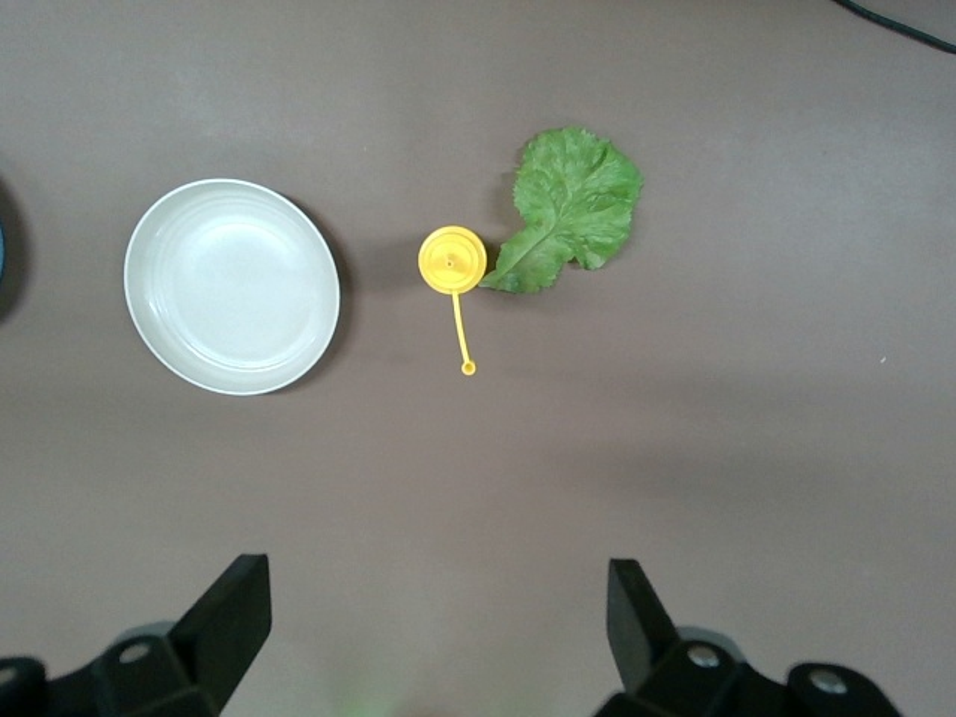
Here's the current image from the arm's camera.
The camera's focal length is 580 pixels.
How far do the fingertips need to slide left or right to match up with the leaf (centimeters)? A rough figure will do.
10 cm to the right
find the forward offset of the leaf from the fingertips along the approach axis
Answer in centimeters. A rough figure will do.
approximately 37 cm
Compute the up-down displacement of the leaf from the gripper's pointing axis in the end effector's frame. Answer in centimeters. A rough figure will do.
17 cm up
